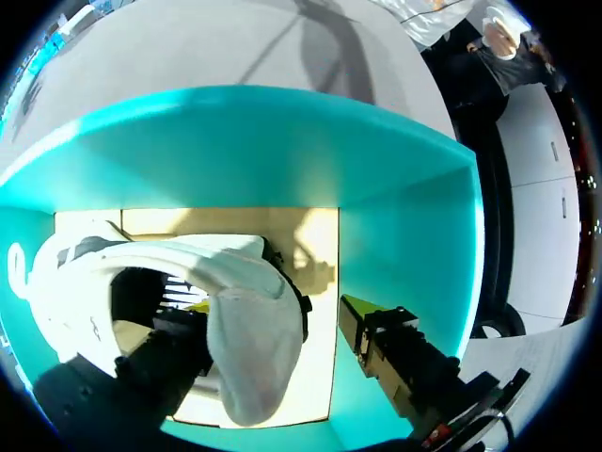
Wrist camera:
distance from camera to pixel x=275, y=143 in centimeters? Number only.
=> 5.3
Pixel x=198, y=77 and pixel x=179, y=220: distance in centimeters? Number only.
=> 16.5
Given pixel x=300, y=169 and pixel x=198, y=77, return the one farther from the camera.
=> pixel x=198, y=77
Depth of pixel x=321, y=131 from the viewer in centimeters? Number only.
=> 4.6
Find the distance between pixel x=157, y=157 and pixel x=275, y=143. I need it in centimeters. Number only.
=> 4.0
